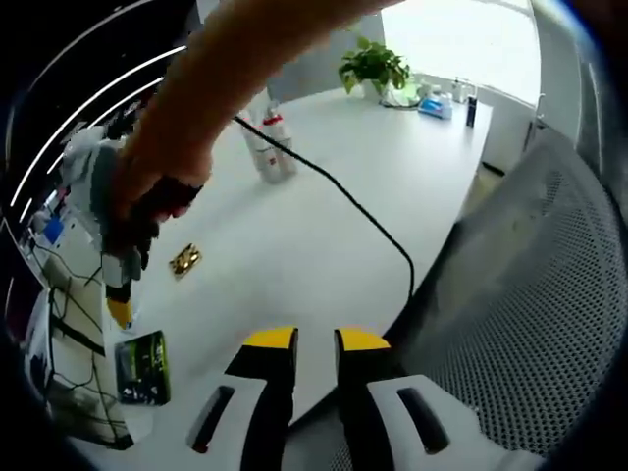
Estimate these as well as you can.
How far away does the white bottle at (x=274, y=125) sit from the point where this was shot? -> approx. 14.9 in
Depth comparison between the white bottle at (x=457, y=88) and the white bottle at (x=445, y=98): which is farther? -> the white bottle at (x=457, y=88)
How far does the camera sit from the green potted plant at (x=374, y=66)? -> approx. 29.0 in
